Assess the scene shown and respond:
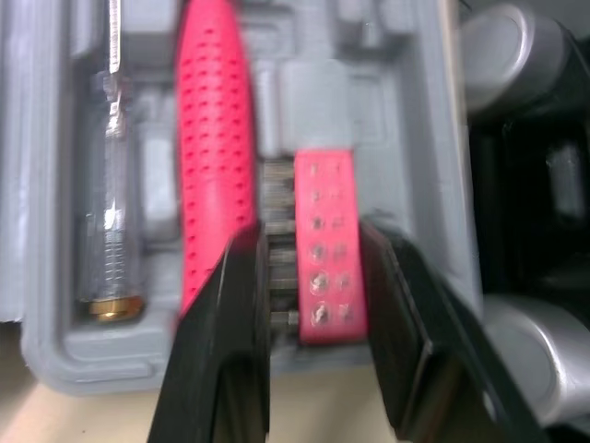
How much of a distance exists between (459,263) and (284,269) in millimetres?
48

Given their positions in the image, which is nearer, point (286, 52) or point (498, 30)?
point (286, 52)

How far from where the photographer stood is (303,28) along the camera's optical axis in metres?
0.11

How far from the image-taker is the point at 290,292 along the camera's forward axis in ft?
0.30

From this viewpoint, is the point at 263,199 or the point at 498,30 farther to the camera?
the point at 498,30

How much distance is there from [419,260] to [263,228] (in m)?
0.04

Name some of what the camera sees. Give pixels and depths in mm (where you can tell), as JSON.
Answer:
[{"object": "pink bit strip", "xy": [325, 245], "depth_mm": 91}, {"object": "clear tester screwdriver", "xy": [110, 212]}]

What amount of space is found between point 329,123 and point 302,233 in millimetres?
35

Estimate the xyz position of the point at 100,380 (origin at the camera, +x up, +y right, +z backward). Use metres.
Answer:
(-0.038, -0.046, -0.086)

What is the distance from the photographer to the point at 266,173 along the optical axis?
0.350 feet

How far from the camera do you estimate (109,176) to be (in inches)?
3.82

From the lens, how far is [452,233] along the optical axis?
9.9cm

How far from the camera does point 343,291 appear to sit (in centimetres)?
8.8

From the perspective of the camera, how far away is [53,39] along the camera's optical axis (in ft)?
0.30

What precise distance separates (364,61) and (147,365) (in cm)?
10.8

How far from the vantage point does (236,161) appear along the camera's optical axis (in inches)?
3.80

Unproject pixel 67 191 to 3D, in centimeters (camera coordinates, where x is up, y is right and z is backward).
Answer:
(0.7, -5.7, -9.0)
